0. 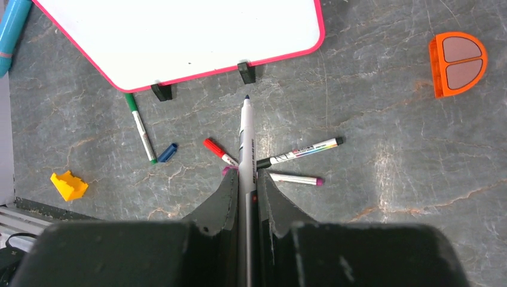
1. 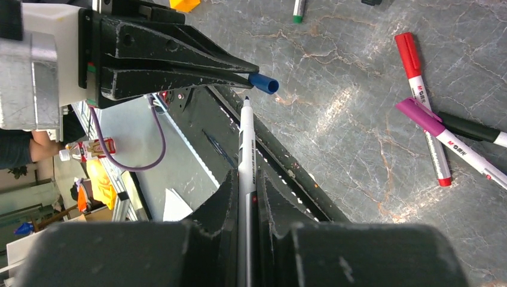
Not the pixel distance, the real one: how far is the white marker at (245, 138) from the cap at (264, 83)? about 2.9 inches
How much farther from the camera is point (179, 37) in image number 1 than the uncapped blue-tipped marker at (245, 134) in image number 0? 2.4 inches
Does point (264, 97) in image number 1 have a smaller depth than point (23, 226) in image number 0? yes
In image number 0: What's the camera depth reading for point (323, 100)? about 13.3 inches
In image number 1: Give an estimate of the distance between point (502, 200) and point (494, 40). about 5.0 inches
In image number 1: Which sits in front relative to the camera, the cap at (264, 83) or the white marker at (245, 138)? the white marker
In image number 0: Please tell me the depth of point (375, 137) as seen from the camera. about 12.5 inches
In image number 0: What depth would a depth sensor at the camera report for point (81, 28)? about 13.9 inches
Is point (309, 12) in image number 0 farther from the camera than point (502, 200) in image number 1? yes
